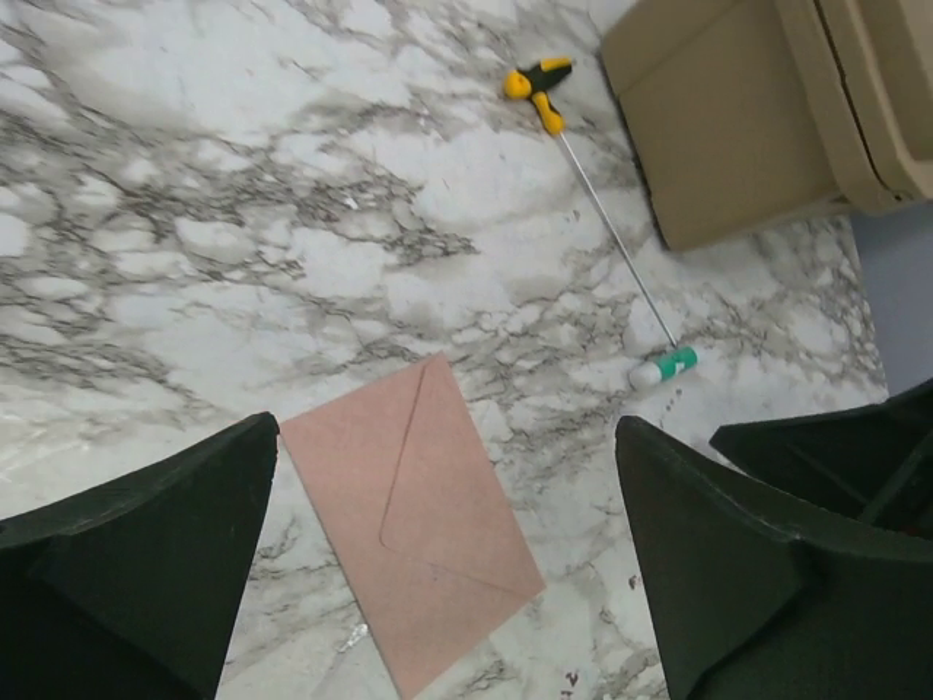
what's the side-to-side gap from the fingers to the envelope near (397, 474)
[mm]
left: 36
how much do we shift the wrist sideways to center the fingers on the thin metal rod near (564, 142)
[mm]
right: 82
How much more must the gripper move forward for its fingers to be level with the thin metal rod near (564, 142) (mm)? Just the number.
342
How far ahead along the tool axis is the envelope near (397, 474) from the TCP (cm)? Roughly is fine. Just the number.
8
